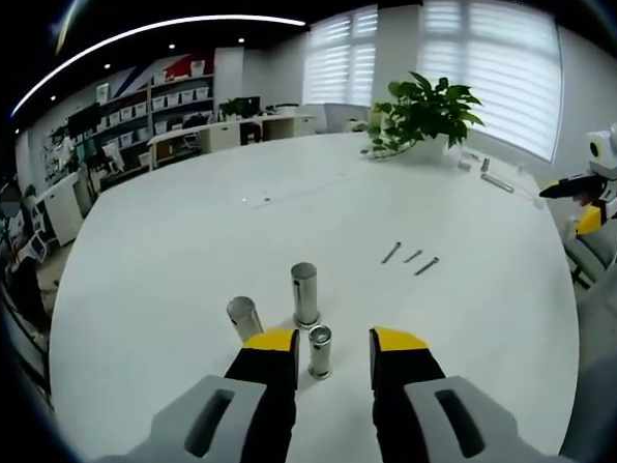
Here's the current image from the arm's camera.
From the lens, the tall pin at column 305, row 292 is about 16 centimeters away.
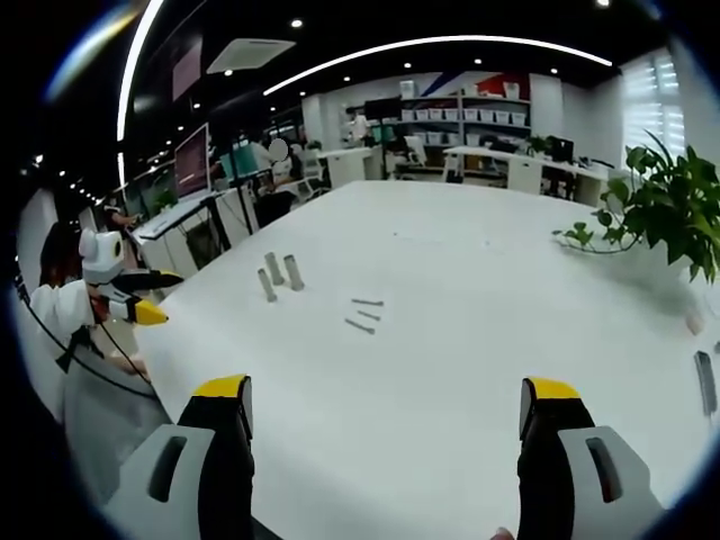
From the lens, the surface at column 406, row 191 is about 92 centimeters away.
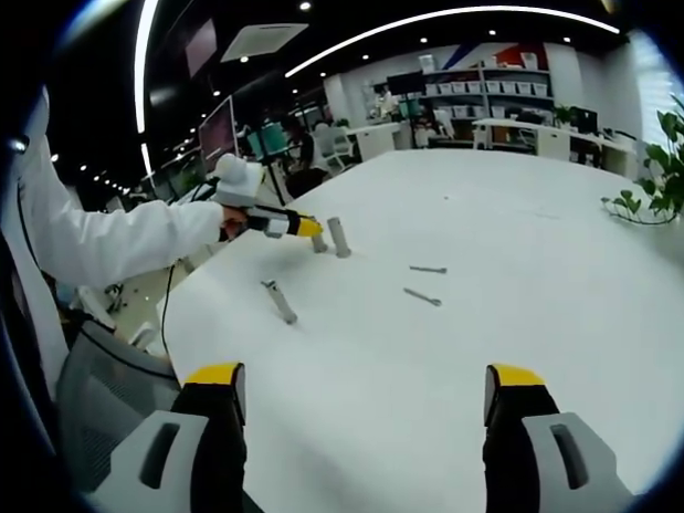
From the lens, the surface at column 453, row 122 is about 412 centimeters away.
